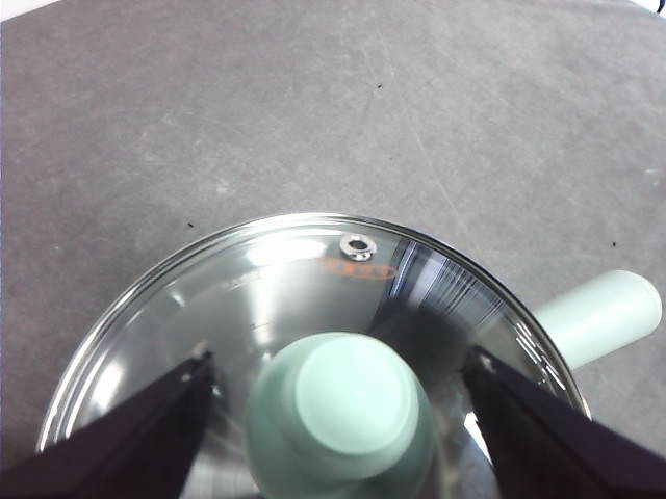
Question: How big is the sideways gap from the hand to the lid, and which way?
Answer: Just about 1.1cm to the left.

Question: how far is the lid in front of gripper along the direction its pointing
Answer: Looks like 4.4cm.

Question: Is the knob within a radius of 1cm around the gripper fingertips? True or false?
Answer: False.

